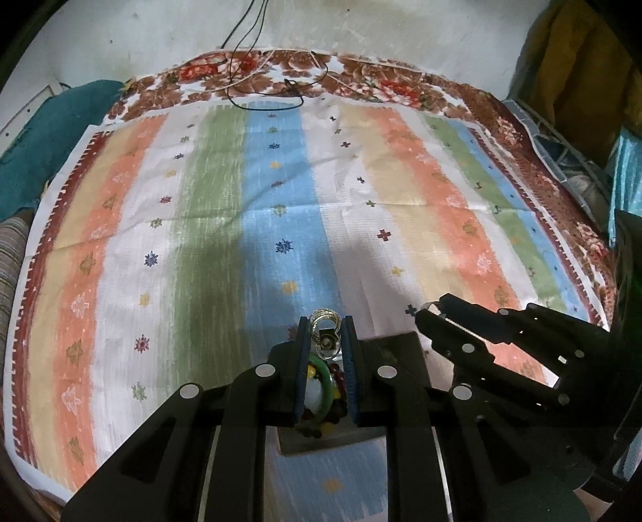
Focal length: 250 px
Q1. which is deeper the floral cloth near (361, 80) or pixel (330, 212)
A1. the floral cloth near (361, 80)

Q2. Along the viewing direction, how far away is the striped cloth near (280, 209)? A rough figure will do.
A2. approximately 35cm

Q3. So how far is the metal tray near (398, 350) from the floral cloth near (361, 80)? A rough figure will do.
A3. approximately 81cm

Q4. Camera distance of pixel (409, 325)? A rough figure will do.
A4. approximately 29cm

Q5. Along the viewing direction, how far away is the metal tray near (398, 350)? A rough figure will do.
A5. approximately 21cm

